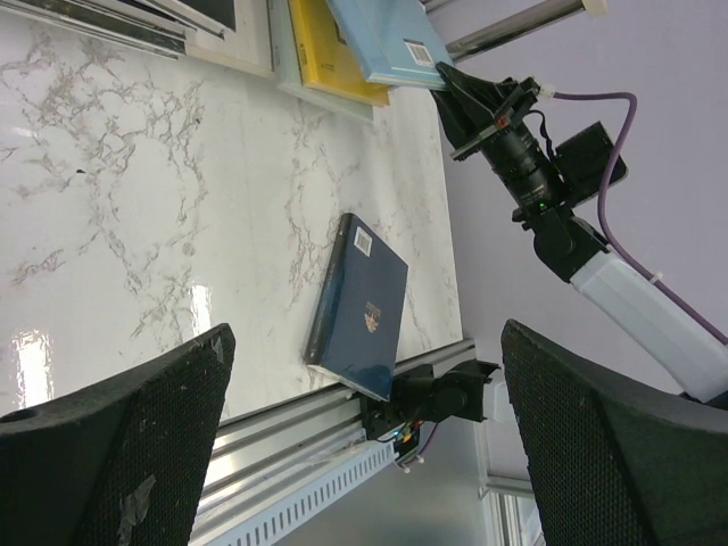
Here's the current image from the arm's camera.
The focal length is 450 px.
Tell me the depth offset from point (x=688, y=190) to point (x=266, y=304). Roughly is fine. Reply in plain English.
Approximately -221 mm.

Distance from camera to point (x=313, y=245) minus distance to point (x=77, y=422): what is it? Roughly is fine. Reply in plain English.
Roughly 493 mm farther from the camera.

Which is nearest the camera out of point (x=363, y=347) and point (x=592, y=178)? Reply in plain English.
The closer one is point (x=592, y=178).

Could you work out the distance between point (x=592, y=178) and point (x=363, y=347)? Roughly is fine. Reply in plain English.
Straight line: 333 mm.

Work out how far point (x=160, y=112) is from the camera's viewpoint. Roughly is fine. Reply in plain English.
It's about 412 mm away.

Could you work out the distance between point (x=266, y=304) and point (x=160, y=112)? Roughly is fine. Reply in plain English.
Around 217 mm.

